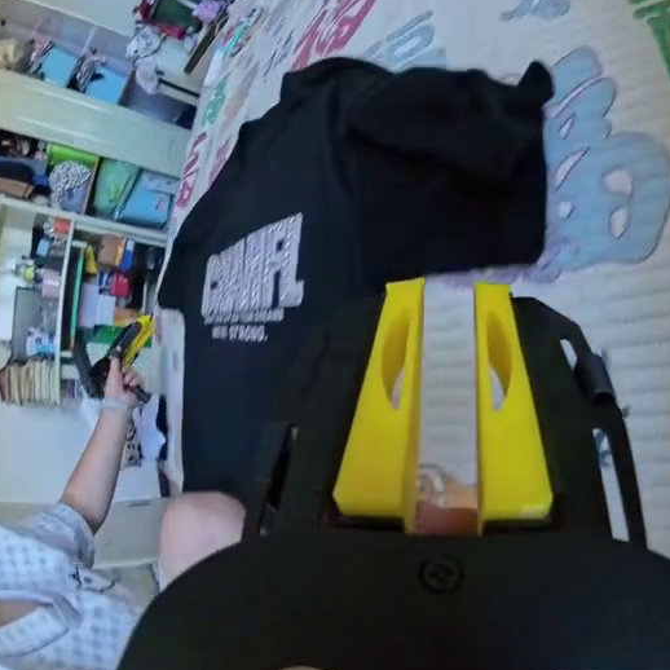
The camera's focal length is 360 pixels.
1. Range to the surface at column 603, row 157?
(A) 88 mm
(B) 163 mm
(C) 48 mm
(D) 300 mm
B
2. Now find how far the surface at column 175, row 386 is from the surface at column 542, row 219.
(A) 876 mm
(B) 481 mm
A
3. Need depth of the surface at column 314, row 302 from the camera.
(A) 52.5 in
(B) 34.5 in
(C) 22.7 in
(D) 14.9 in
D
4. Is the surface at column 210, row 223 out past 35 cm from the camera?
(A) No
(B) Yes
B
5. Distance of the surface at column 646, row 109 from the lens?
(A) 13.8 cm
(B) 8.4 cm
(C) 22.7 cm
A
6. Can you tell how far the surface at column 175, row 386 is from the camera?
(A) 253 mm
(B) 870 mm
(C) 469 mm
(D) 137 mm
B
